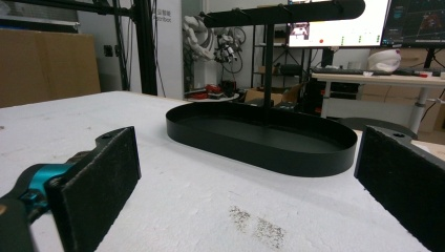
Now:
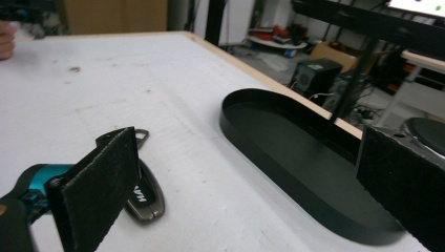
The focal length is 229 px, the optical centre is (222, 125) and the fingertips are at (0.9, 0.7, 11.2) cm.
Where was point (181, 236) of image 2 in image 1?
[146, 215]
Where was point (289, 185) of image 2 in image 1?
[244, 152]
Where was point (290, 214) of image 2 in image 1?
[253, 175]
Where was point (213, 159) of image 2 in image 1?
[167, 157]
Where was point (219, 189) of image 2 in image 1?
[179, 174]
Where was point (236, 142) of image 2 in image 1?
[187, 139]
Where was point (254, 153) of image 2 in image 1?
[206, 140]
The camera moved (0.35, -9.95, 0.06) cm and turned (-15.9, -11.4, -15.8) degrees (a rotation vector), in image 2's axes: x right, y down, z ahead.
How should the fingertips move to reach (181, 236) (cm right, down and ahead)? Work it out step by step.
Same point in image 1: (146, 215)
Lens distortion: small
Without the rotation = (146, 215) rotated by (15.9, 11.4, 15.8) degrees = (186, 130)
Parallax in y = 130 - 236 = -106 px
Pixels from centre = 130 - 125 = 5 px
Depth = (focal length * move down - pixels from centre * move ahead) / parallax = (229 * (-9.95) - 5 * 0.06) / (-106) = (-2278.55 - 0.3) / (-106) = -2278.85 / (-106) = 21.5 cm
Right of the camera = (x - centre x) * depth / focal length = (181 - 222) * 21.5 / 229 = -3.8 cm
Down from the camera = (y - centre y) * depth / focal length = (236 - 125) * 21.5 / 229 = 10.4 cm
Offset = (right, down, depth) - fingertips = (-3.8, 10.4, 21.5) - (0.9, 0.7, 11.2) = (-4.7, 9.7, 10.3) cm
Between the fingers? no
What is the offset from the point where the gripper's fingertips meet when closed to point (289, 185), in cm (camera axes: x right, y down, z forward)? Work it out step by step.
Same point in image 1: (244, 152)
Lens distortion: small
Without the rotation = (244, 152) rotated by (15.9, 11.4, 15.8) degrees = (292, 100)
Parallax in y = 100 - 185 = -85 px
Pixels from centre = 100 - 125 = -25 px
Depth = (focal length * move down - pixels from centre * move ahead) / parallax = (229 * (-9.95) - (-25) * 0.06) / (-85) = (-2278.55 - (-1.5)) / (-85) = -2277.05 / (-85) = 26.8 cm
Right of the camera = (x - centre x) * depth / focal length = (289 - 222) * 26.8 / 229 = 7.8 cm
Down from the camera = (y - centre y) * depth / focal length = (185 - 125) * 26.8 / 229 = 7.0 cm
Offset = (right, down, depth) - fingertips = (7.8, 7.0, 26.8) - (0.9, 0.7, 11.2) = (6.9, 6.3, 15.6) cm
Between the fingers? no
